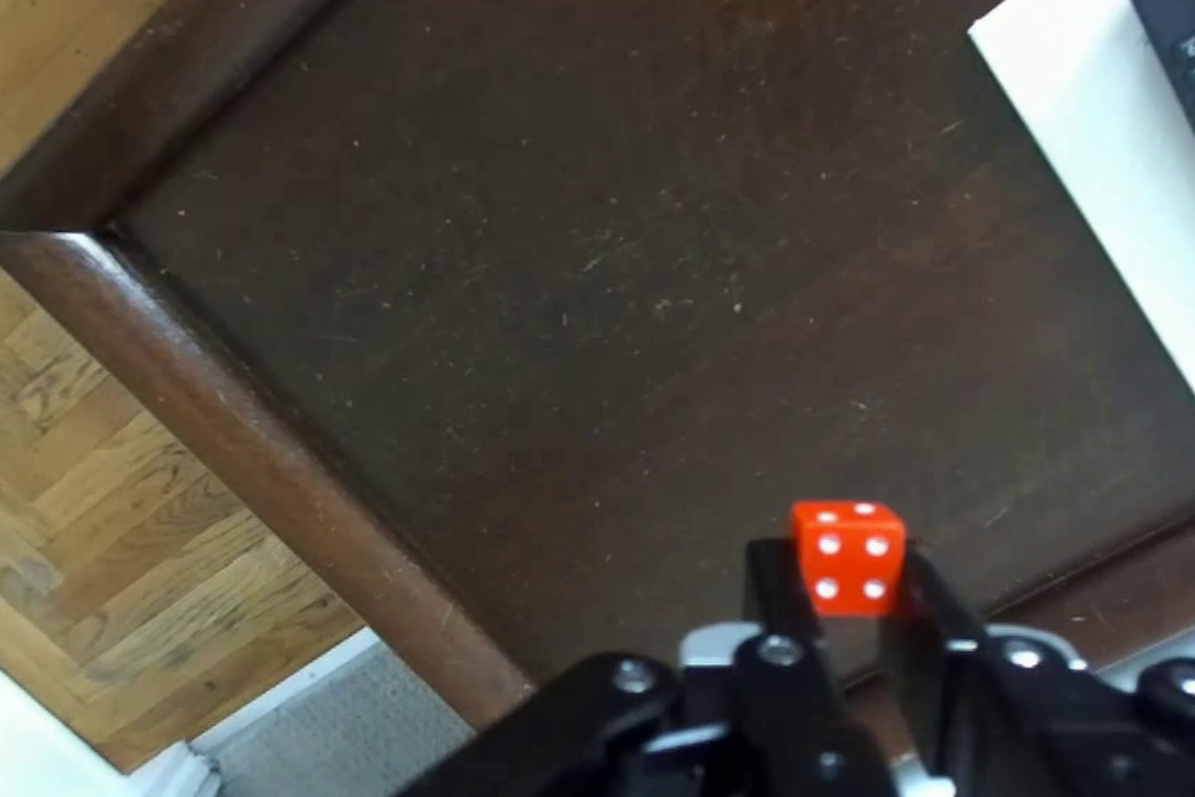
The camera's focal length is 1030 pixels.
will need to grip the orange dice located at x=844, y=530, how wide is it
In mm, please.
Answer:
Approximately 16 millimeters
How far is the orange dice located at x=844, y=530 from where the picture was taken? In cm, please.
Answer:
Approximately 15.8 centimeters
